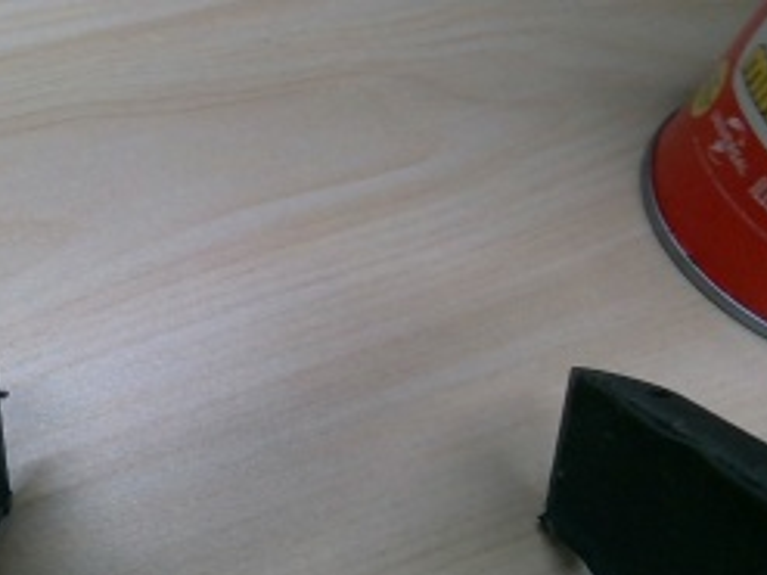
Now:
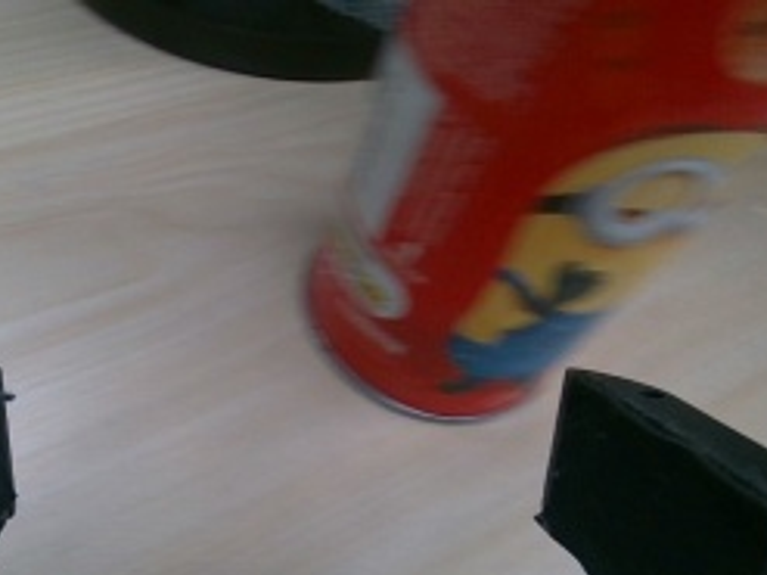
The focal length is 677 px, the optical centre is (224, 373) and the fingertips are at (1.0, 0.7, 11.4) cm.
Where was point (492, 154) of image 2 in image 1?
out of view
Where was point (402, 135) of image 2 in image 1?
out of view
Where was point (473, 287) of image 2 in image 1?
out of view
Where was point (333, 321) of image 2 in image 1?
[705, 221]
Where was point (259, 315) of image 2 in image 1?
[585, 214]
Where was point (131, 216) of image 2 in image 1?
[405, 83]
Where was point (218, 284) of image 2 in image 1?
[527, 172]
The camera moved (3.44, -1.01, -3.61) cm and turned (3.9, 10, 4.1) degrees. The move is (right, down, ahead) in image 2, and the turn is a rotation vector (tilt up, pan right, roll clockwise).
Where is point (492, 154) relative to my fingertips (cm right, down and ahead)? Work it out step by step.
Match in image 1: out of view, so can't triangulate
Estimated depth ≈ 11.1 cm
Right of the camera = (x - centre x) × depth / focal length = (492 - 224) × 11.1 / 677 = 4.4 cm
Down from the camera = (y - centre y) × depth / focal length = (154 - 373) × 11.1 / 677 = -3.6 cm
From the fingertips = (right, down, depth) - fingertips = (4.4, -3.6, 11.1) - (1.0, 0.7, 11.4) = (3.4, -4.3, -0.3) cm
Would the fingertips close on that exact spot? no
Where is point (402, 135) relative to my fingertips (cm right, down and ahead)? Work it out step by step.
Match in image 1: out of view, so can't triangulate
Estimated depth ≈ 12.3 cm
Right of the camera = (x - centre x) × depth / focal length = (402 - 224) × 12.3 / 677 = 3.2 cm
Down from the camera = (y - centre y) × depth / focal length = (135 - 373) × 12.3 / 677 = -4.3 cm
From the fingertips = (right, down, depth) - fingertips = (3.2, -4.3, 12.3) - (1.0, 0.7, 11.4) = (2.2, -5.0, 0.9) cm
Would the fingertips close on that exact spot? no
